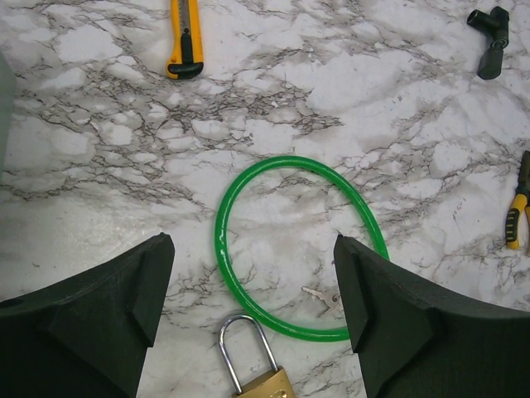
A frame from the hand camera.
Prompt: Sideways distance, fingertips to the padlock, in inches? Answer in JSON. Positive means right.
Response: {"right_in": 0.5}

Prompt: Verify: TCP axis passes within 2 in of the yellow utility knife at pixel (185, 64). Answer in JSON.
Response: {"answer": false}

Prompt: Robot self-check: advance 7 in in gripper direction; still short of the yellow utility knife at pixel (185, 64)? Answer in JSON.
Response: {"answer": true}

